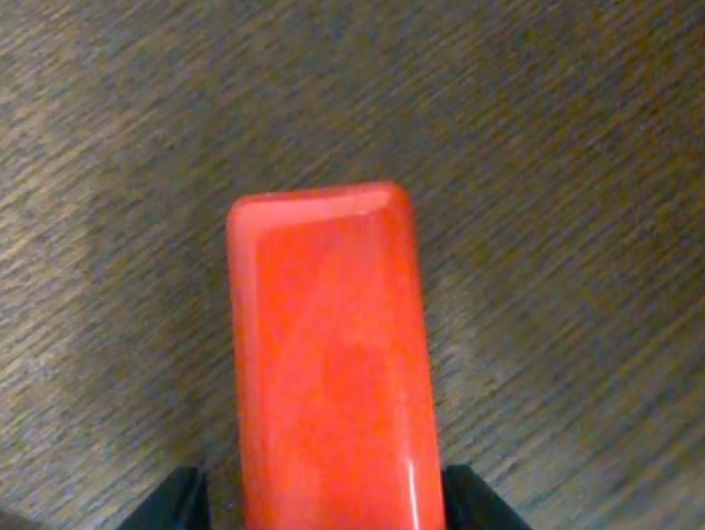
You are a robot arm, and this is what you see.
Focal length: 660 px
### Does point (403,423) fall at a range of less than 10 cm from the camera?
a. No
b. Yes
b

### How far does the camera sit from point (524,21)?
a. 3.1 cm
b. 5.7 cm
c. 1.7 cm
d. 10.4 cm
d

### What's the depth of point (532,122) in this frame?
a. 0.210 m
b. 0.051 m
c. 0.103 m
c

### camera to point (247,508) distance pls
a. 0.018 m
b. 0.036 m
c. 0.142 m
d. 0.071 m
d

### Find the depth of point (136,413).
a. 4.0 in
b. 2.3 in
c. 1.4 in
a

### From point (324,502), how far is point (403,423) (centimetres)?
1.2 cm

